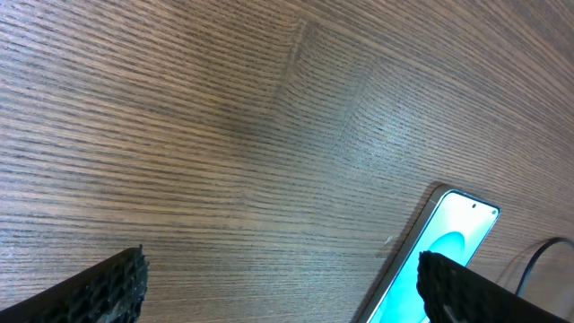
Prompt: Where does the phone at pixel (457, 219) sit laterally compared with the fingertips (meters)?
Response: 0.113 meters to the right

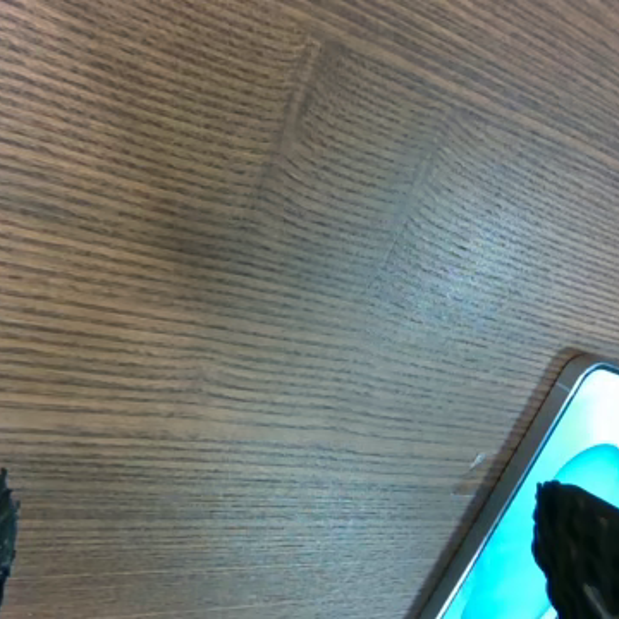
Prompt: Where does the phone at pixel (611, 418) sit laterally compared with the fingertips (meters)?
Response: 0.113 meters to the right

